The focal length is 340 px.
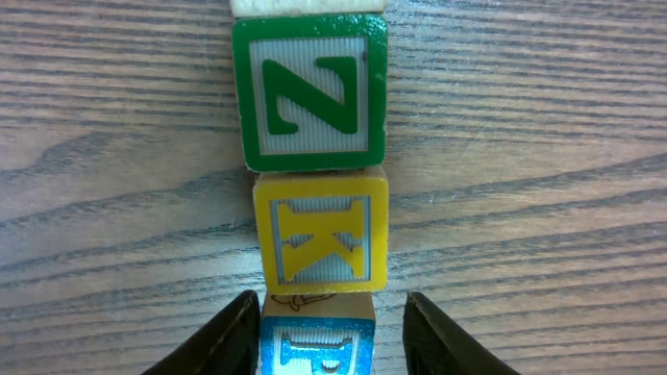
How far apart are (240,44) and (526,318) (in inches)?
5.23

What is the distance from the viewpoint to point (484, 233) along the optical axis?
0.113m

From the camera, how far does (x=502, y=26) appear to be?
92 millimetres

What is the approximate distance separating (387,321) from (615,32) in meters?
0.114

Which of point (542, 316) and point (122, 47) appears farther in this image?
point (542, 316)

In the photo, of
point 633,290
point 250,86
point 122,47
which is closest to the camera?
point 250,86

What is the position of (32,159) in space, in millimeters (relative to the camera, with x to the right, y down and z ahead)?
(-90, -8, 101)

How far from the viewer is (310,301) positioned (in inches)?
3.55

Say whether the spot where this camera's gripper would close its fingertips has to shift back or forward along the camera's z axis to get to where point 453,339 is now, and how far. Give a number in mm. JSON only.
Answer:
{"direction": "back", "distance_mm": 29}

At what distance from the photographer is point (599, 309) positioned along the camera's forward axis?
0.408ft

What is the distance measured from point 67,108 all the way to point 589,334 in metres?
0.195

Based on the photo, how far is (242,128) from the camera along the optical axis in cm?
6.9

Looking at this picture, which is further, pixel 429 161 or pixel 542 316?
pixel 542 316

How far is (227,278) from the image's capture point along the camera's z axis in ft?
0.382

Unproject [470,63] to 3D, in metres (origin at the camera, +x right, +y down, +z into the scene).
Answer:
(0.040, -0.035, 0.095)

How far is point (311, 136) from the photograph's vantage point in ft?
0.232

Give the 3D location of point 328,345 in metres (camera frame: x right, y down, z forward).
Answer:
(0.000, 0.042, 0.088)

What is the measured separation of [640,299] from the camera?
0.123 meters

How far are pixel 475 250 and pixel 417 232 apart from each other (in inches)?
0.86

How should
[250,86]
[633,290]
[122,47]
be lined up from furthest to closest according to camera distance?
[633,290], [122,47], [250,86]

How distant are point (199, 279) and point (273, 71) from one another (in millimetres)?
82

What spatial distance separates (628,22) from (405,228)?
85 millimetres

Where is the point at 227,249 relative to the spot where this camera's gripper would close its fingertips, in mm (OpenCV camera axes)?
(-34, -14, 18)

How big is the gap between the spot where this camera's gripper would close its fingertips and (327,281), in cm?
1.7

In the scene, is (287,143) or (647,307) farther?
(647,307)

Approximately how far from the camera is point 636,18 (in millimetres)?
92

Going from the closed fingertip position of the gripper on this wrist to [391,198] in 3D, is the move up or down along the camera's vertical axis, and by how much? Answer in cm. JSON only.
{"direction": "up", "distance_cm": 3.1}
